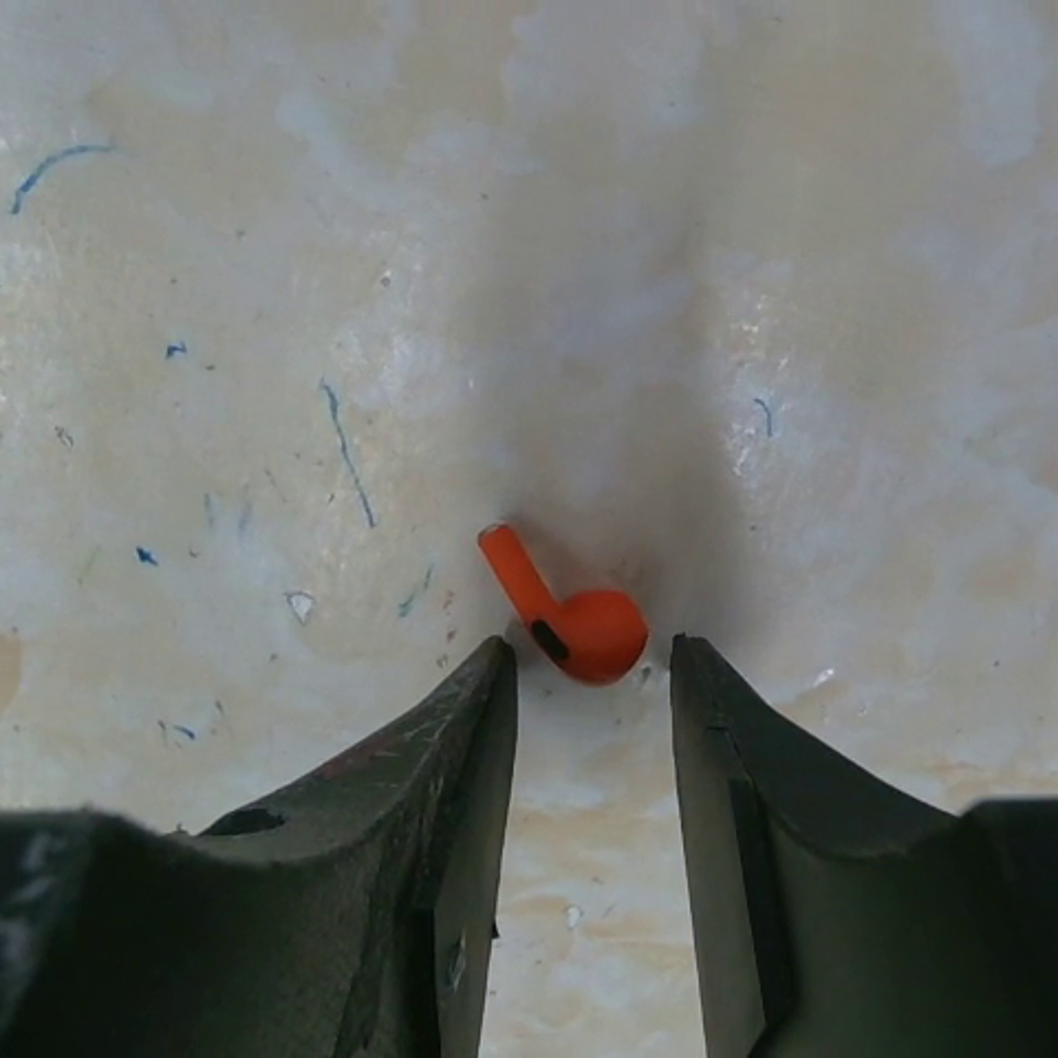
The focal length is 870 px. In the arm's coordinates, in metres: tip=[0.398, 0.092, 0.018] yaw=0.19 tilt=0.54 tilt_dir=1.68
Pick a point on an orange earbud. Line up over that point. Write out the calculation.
Orange earbud: at (591, 633)
Going straight down, the gripper lands at: (597, 653)
Error right in the picture ≈ -0.001 m
Error up in the picture ≈ 0.005 m
Picture right, in the arm's axes = (cos(yaw), sin(yaw)) = (cos(0.19), sin(0.19)) = (0.982, 0.189)
Picture up, in the arm's axes = (-sin(yaw), cos(yaw)) = (-0.189, 0.982)
Move = error right * picture right + error up * picture up = -0.001 * (0.982, 0.189) + 0.005 * (-0.189, 0.982) = (-0.002, 0.005) m
New position = tip + move = (0.398, 0.092) + (-0.002, 0.005) = (0.396, 0.097) m
Distance to move = sqrt((-0.002)^2 + 0.005^2) = 0.005 m
Lined up to begin with (within 0.02 m)? 0.005 < 0.02, so yes
